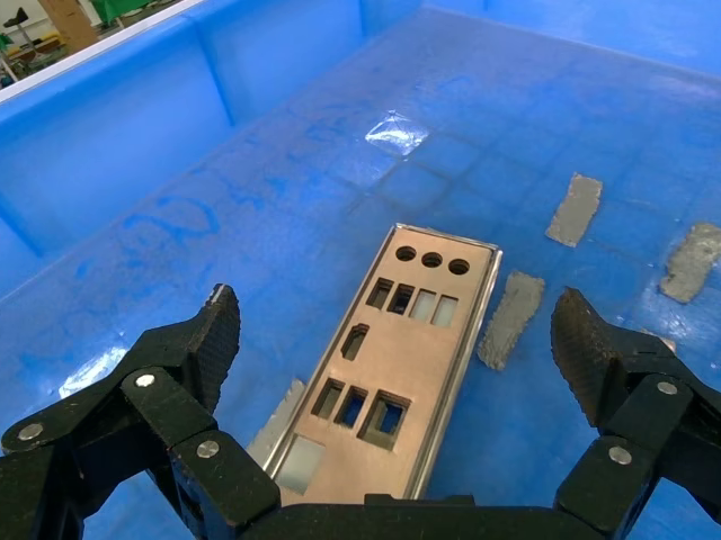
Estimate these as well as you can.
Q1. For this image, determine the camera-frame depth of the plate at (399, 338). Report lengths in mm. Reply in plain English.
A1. Estimated at 190 millimetres.

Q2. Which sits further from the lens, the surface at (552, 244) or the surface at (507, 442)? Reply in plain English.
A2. It's the surface at (552, 244).

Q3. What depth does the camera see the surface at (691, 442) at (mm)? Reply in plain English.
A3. Roughly 99 millimetres from the viewpoint.

